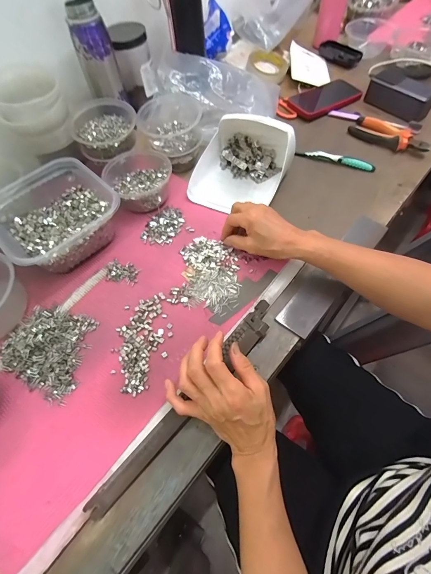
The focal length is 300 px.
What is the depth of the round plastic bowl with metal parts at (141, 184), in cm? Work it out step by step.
Endpoints: (101, 173), (171, 173)
Real size ≈ 12.5 cm
Size in pixels = 171 - 101 = 70 px
Depth = focal length × real size / size in pixels = 300 × 12.5 / 70 = 53.6 cm
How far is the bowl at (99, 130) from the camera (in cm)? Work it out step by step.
Endpoints: (70, 130), (135, 130)
Real size ≈ 11.7 cm
Size in pixels = 135 - 70 = 65 px
Depth = focal length × real size / size in pixels = 300 × 11.7 / 65 = 54.0 cm
